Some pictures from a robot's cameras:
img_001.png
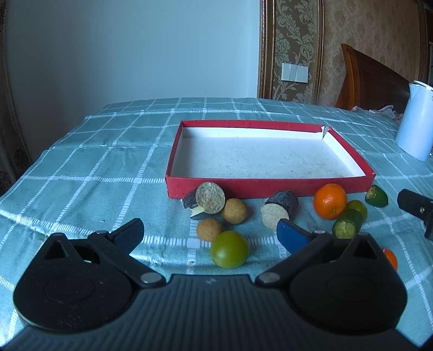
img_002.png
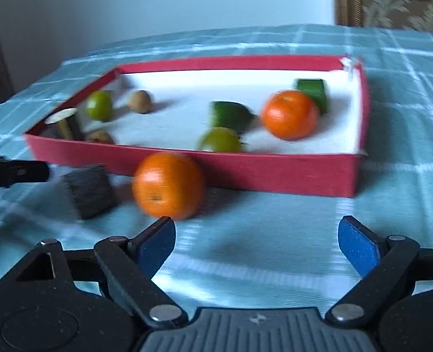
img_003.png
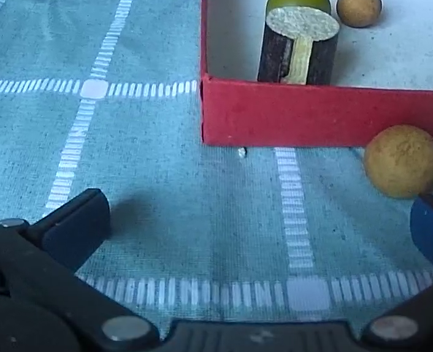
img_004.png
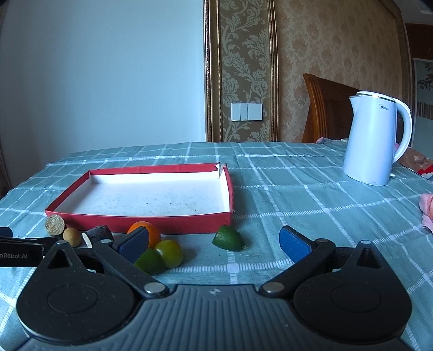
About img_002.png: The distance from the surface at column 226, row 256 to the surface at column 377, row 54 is 39.1 centimeters.
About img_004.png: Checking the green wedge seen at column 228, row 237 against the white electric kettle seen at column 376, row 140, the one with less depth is the green wedge.
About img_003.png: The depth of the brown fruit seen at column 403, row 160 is 15.4 centimeters.
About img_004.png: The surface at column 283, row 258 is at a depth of 22.2 centimeters.
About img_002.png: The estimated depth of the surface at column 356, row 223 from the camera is 11.5 centimeters.
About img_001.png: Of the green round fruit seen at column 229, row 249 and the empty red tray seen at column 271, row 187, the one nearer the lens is the green round fruit.
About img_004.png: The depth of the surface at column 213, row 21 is 73.7 centimeters.
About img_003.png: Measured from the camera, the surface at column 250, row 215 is 16.5 centimeters away.
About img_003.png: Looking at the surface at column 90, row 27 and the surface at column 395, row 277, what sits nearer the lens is the surface at column 395, row 277.
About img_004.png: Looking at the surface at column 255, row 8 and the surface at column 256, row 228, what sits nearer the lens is the surface at column 256, row 228.
